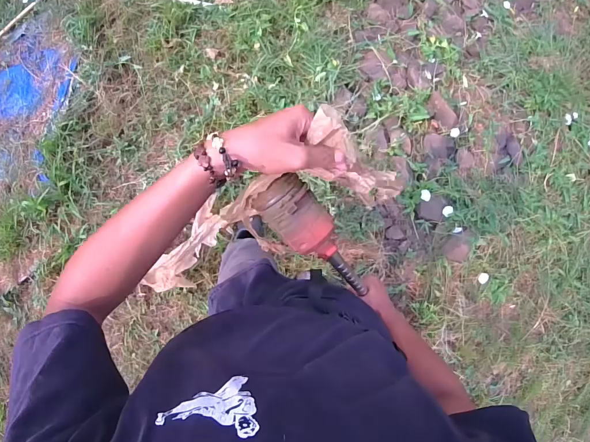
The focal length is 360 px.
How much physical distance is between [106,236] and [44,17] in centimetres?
188.7

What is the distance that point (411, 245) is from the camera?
1.462m

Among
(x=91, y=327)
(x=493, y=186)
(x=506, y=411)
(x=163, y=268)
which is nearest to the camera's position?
(x=91, y=327)

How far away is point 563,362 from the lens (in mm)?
1257

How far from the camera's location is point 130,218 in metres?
0.293

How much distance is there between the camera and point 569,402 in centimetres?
123.9

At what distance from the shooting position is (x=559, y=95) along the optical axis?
4.851 ft

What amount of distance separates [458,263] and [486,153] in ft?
1.815

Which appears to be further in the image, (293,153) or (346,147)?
(346,147)

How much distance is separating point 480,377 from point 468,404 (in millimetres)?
1216

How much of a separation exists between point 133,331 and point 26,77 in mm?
1337

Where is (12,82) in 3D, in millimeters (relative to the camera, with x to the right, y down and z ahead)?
(-1440, -660, 1262)

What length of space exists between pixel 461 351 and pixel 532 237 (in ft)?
2.054

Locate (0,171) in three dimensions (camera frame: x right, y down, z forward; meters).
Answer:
(-1.406, -0.196, 1.248)

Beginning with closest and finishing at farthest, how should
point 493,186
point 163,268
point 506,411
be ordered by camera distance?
point 506,411
point 163,268
point 493,186

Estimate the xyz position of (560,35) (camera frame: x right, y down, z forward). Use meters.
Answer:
(1.579, -1.045, 1.427)

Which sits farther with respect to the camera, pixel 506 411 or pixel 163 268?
pixel 163 268

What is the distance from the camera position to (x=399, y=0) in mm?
1535

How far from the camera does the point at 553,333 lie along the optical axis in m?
1.253

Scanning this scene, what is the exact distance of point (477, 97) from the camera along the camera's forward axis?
4.996 feet

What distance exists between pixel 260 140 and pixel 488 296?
1434 mm

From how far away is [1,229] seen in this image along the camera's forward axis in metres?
1.196
